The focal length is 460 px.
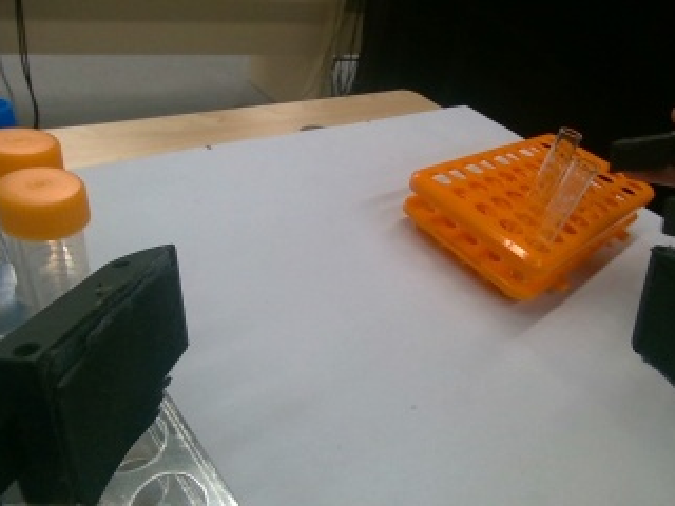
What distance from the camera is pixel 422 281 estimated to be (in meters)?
0.33

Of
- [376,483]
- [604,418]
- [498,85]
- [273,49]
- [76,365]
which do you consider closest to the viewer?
[76,365]

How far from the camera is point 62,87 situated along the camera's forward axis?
6.162 ft

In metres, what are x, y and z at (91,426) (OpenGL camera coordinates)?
(-0.034, -0.024, -0.065)

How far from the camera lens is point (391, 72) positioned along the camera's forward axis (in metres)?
1.47

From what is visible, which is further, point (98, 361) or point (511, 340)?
point (511, 340)

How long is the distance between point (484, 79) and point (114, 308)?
140.1 centimetres

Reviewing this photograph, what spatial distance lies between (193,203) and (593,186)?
34.4cm

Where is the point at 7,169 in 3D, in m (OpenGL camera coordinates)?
(-0.092, 0.023, -0.132)

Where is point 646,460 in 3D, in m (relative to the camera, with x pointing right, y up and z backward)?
(0.175, -0.117, -0.248)

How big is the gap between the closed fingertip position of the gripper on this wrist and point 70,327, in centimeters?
7.0

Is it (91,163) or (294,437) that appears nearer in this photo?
(294,437)

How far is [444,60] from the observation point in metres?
1.39

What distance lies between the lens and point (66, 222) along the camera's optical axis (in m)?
0.12

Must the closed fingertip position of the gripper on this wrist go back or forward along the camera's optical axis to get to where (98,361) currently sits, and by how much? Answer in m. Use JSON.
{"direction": "back", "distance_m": 0.045}

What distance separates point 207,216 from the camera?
1.103 feet

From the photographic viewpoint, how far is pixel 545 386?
0.28m

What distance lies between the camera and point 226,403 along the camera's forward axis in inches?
8.90

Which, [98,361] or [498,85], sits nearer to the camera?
[98,361]

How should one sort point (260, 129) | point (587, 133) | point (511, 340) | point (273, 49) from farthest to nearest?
point (273, 49) → point (587, 133) → point (260, 129) → point (511, 340)

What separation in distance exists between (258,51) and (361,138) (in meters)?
1.40

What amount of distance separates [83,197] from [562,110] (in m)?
1.23

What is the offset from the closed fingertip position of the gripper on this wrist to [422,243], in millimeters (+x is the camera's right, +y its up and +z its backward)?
(53, 10, -253)

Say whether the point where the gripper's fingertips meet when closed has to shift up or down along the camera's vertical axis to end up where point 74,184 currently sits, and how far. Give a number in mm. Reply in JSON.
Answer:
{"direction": "up", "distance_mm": 21}

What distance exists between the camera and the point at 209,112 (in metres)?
0.51

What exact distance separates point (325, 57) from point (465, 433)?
182.0cm

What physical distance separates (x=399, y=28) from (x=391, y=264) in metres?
1.28
